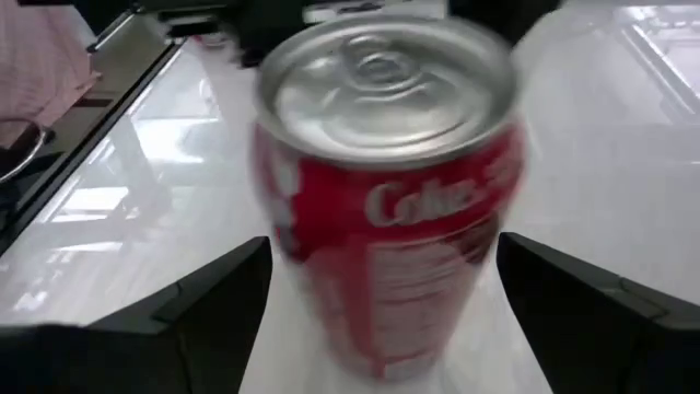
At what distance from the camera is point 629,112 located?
250 millimetres

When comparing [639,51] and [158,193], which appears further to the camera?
[639,51]

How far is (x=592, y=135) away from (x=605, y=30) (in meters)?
0.167

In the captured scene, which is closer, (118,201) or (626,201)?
(626,201)

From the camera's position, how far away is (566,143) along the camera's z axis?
233mm

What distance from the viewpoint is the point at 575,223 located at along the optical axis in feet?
0.632

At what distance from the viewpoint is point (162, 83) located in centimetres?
32.9

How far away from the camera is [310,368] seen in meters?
0.154

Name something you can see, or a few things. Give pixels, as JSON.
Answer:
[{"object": "can", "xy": [388, 186]}]

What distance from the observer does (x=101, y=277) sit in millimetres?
193

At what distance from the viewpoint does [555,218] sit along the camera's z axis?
0.196 meters

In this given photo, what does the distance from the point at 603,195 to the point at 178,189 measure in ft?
0.856

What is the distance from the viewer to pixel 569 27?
33.9 cm

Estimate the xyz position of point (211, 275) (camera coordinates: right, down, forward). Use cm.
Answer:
(-3.1, 1.7, 7.8)

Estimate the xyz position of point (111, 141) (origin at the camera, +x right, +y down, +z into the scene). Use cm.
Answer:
(-18.7, -4.3, 27.6)

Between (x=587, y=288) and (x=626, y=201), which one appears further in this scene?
(x=626, y=201)

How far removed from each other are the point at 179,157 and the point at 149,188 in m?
0.032

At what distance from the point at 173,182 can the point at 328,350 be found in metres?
0.157
